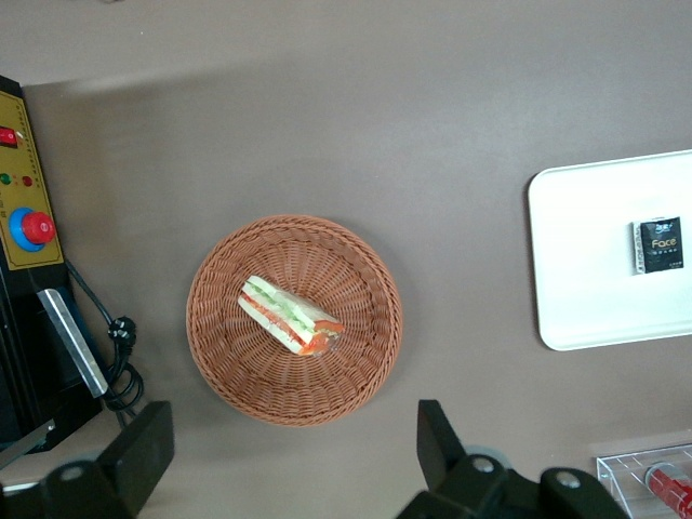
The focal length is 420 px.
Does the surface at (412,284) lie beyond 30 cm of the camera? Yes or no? Yes
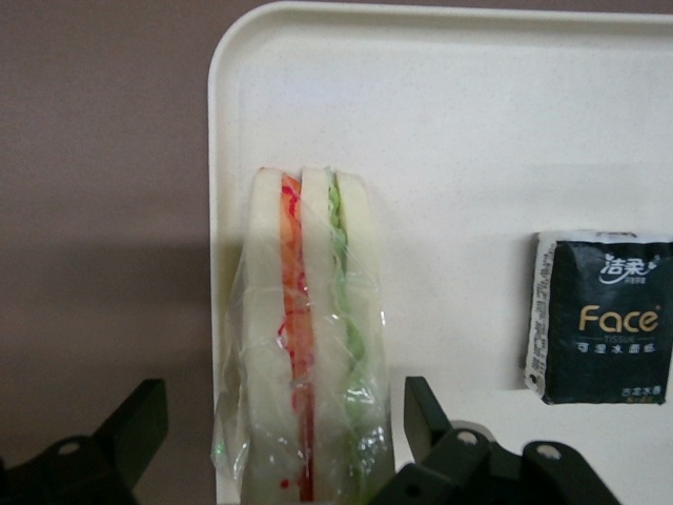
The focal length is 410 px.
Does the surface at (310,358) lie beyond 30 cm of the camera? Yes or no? No
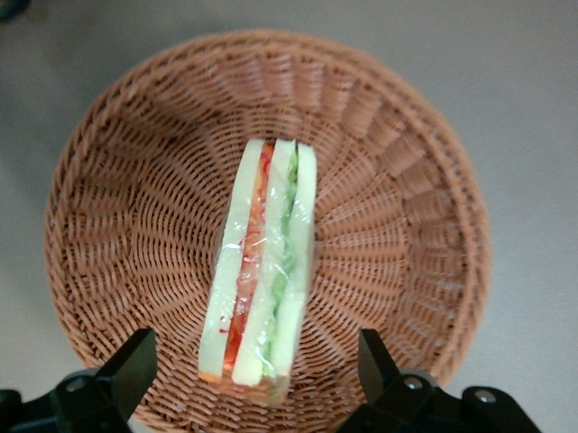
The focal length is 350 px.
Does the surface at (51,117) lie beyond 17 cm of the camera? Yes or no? Yes
